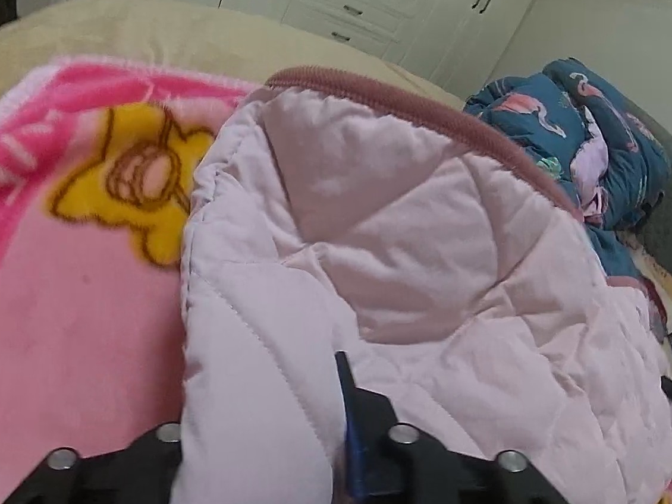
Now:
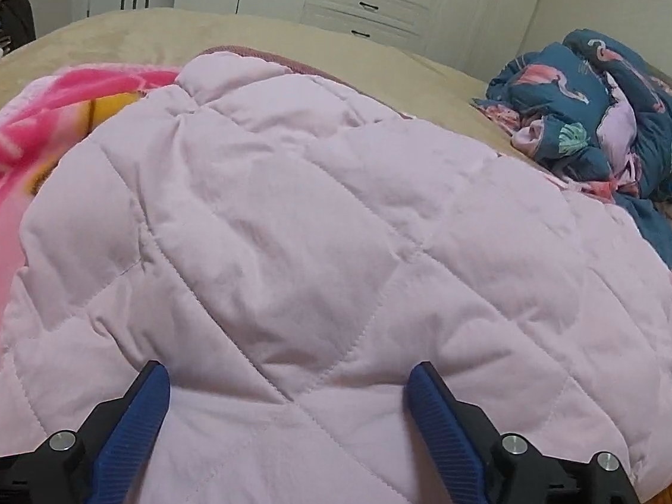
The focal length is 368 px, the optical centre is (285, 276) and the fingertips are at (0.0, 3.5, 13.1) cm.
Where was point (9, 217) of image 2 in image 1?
[31, 241]
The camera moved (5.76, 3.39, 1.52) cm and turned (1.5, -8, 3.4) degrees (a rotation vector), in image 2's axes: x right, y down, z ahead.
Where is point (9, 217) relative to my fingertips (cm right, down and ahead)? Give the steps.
Same point in image 1: (31, 241)
Lens distortion: too large to triangulate
Depth by eye ≈ 20.8 cm
Right of the camera ≈ -20.0 cm
Down from the camera ≈ -4.3 cm
From the fingertips = (right, down, depth) - fingertips = (-20.0, -4.3, 20.8) - (0.0, 3.5, 13.1) = (-20.0, -7.8, 7.7) cm
Would closing now pinch that exact spot? no
